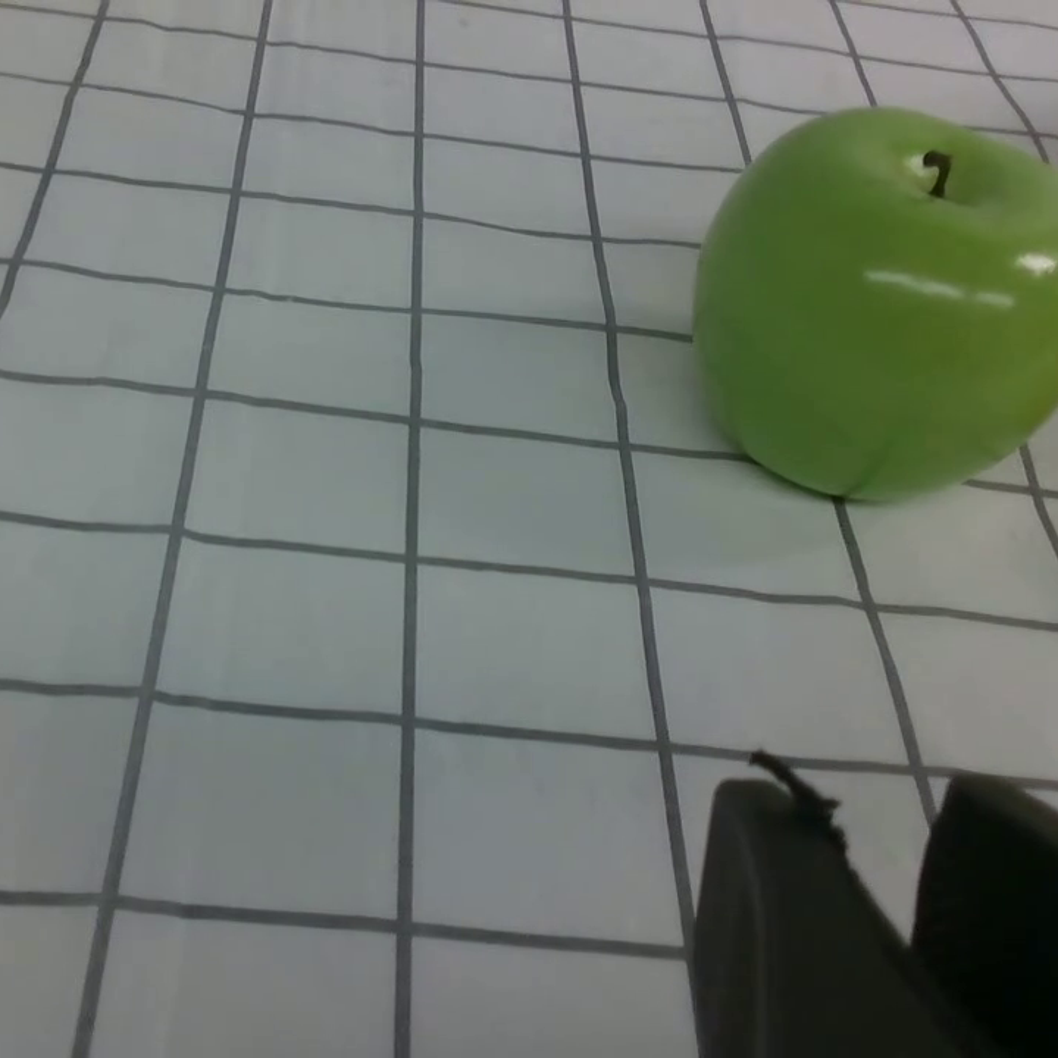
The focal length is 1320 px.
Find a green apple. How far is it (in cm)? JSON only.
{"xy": [895, 300], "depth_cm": 25.1}
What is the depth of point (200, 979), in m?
0.209
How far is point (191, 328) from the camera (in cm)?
31.0
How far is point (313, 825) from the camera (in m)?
0.229
